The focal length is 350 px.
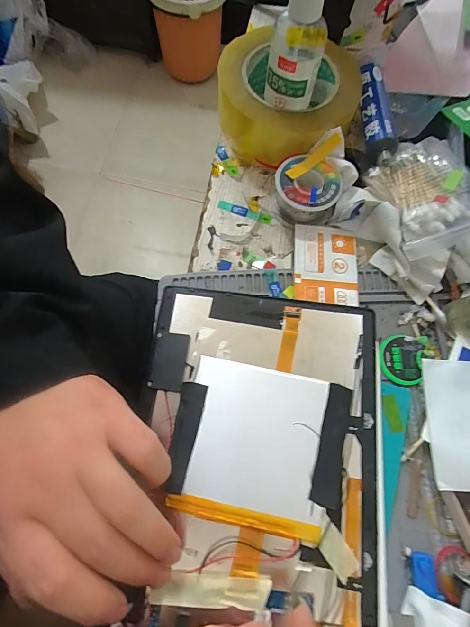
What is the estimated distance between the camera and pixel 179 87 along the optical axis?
4.192 ft

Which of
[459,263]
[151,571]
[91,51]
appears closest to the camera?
[151,571]

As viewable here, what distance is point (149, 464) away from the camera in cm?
18.2

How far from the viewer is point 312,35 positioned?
252 millimetres

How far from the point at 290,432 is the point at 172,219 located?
3.278ft

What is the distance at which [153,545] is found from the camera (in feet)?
0.592

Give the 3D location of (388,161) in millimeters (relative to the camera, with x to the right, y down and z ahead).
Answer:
(129, -128, 292)

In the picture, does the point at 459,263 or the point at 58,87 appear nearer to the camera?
the point at 459,263

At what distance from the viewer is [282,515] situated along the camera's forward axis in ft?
0.686

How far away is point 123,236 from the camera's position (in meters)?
1.138

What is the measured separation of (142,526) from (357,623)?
0.134 metres

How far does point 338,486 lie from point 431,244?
186 mm

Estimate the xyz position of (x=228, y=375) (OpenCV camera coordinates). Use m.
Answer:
(-0.005, 0.043, 0.240)

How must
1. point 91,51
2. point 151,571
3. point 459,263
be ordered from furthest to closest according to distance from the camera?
1. point 91,51
2. point 459,263
3. point 151,571

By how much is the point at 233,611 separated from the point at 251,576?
0.019m

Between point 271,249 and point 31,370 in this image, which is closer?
point 31,370

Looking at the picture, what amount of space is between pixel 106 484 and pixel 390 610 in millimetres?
188

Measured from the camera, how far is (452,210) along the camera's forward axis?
26.2cm

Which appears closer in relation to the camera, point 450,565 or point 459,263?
point 450,565

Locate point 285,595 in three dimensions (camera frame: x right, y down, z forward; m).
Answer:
(0.029, 0.162, 0.200)

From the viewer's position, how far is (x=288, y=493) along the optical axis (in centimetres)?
21.5

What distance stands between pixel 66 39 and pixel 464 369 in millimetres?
1617

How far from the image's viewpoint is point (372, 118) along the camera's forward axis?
0.299 meters
